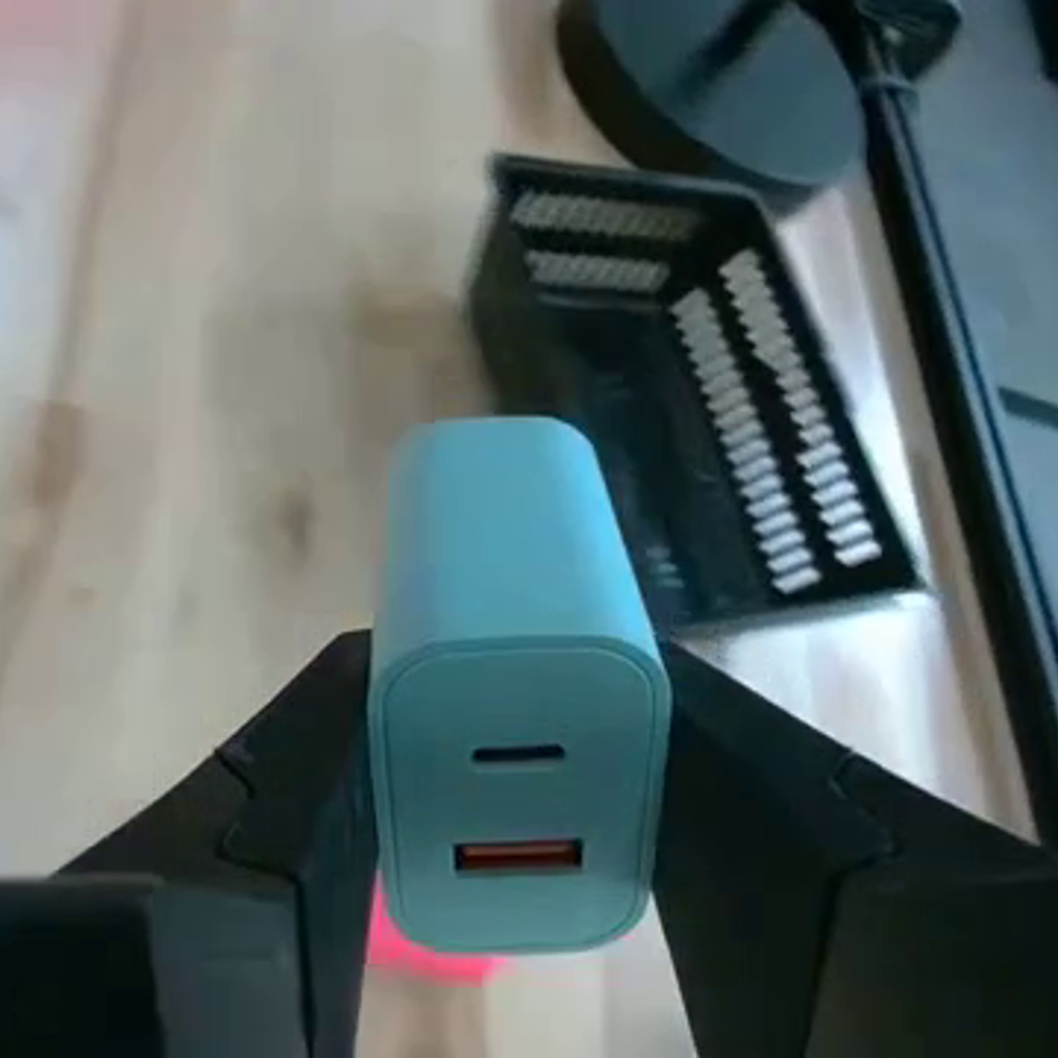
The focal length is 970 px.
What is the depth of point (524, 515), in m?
0.095
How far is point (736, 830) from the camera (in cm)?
7.6
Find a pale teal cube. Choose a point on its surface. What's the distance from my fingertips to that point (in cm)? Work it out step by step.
Where the fingertips would meet: at (520, 686), depth ≈ 10.9 cm
Pale teal cube: at (515, 677), depth ≈ 8.1 cm
Forward = object depth − fingertip depth = 8.1 − 10.9 = -2.8 cm
Right of the fingertips ≈ -0.3 cm
Down from the fingertips ≈ -0.6 cm
Straight-line distance = √(forward² + right² + down²) = √((-2.8)² + (-0.3)² + (-0.6)²) = 2.9 cm
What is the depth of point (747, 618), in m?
0.268
